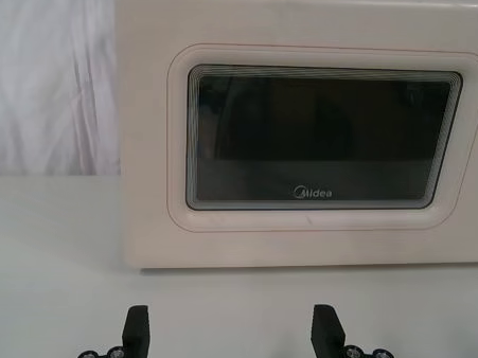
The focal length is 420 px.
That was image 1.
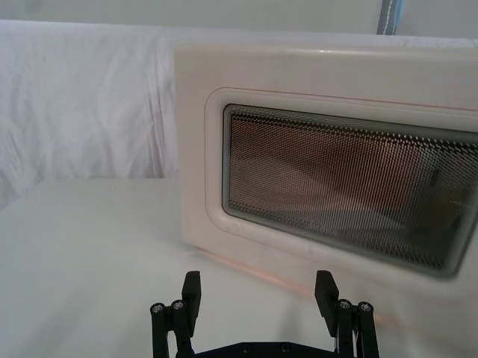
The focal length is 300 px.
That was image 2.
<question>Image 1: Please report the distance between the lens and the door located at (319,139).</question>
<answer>0.363 m</answer>
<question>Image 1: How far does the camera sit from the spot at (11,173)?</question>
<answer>0.671 m</answer>
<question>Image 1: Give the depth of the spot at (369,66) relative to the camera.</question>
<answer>0.338 m</answer>
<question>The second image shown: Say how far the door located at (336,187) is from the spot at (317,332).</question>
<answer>0.142 m</answer>
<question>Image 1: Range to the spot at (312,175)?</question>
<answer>0.376 m</answer>
